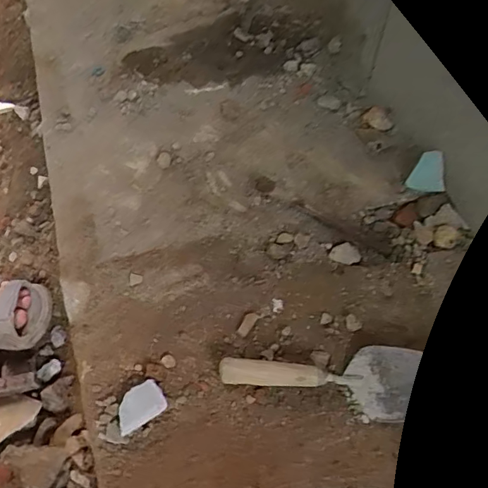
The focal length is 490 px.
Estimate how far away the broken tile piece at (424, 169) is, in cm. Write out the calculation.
Endpoints: (427, 151), (426, 192)
True size: about 6.7 cm
Size in the image = sqrt((427 - 426)^2 + (192 - 151)^2) = 41 px
Depth = focal length * true size / size in the image = 490 * 6.7 / 41 = 80.1 cm
